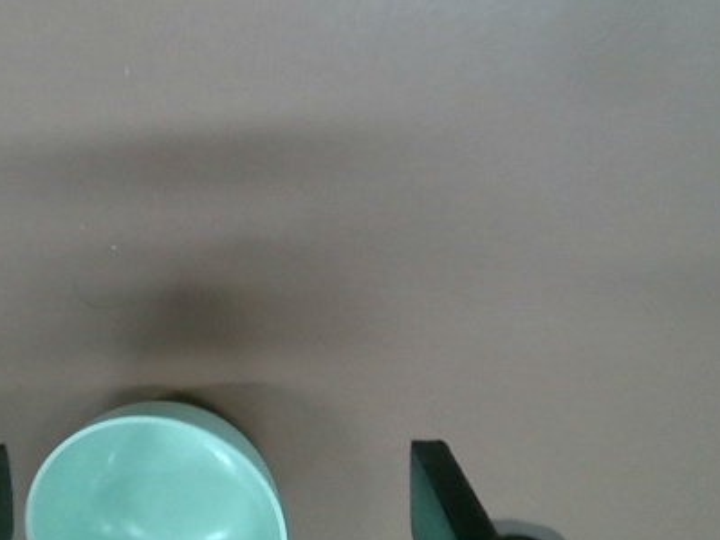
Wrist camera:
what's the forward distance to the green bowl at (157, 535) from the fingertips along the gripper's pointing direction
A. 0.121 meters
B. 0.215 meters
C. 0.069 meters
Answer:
B. 0.215 meters
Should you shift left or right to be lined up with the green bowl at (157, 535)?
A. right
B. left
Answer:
B. left
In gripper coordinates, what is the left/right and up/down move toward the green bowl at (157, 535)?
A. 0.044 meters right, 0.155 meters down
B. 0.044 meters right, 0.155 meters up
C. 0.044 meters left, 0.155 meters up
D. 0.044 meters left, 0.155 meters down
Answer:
D. 0.044 meters left, 0.155 meters down
